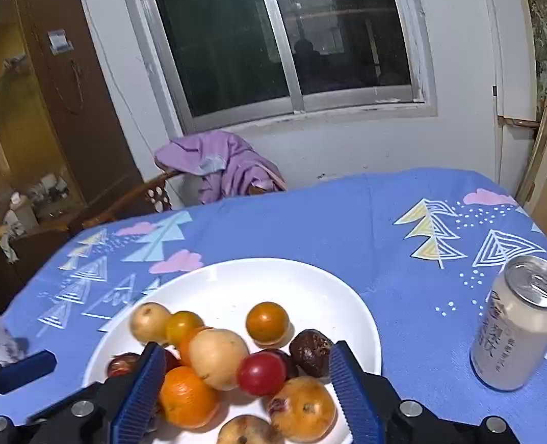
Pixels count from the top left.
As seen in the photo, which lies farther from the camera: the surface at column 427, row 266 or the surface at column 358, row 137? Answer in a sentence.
The surface at column 358, row 137 is the farther one.
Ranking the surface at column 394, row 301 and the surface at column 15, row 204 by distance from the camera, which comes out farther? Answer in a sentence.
The farther one is the surface at column 15, row 204.
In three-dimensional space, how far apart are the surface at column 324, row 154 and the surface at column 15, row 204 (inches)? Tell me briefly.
Roughly 52.9 inches in a straight line.
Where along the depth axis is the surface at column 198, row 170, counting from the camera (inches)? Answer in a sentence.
It's about 43.4 inches away.
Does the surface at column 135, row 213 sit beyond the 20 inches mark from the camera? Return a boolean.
true
